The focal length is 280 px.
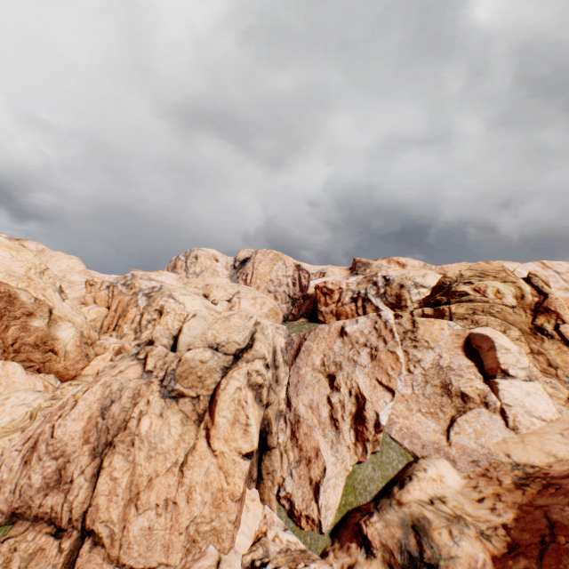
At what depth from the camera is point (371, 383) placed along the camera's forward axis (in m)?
11.9

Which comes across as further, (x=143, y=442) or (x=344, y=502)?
(x=143, y=442)

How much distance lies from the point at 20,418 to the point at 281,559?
1908 cm

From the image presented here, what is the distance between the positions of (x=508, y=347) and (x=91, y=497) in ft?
58.5

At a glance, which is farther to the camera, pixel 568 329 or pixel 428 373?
pixel 568 329

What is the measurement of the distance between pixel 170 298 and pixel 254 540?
5321 centimetres

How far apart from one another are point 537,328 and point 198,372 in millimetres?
17578

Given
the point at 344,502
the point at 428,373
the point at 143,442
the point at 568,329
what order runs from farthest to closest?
the point at 568,329
the point at 428,373
the point at 143,442
the point at 344,502

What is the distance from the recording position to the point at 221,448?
1027 centimetres

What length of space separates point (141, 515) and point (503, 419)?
1389 centimetres

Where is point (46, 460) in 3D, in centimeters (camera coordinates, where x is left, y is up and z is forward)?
(902, -669, 1079)

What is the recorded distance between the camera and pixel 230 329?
13.3m

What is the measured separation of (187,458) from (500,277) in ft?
61.3

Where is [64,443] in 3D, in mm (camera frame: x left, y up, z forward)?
(8417, -6071, 10883)

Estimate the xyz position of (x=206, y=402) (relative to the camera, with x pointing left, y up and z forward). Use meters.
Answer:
(3.33, -5.05, 12.19)

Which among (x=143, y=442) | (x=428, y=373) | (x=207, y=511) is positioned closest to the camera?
(x=207, y=511)

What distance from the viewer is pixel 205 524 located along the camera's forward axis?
919cm

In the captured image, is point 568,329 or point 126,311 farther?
point 126,311

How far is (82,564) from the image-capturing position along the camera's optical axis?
30.0ft

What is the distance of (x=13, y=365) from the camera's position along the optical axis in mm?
30047

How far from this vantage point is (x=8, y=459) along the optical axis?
1205 cm

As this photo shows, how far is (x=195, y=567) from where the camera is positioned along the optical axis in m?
8.34

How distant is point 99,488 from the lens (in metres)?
10.5
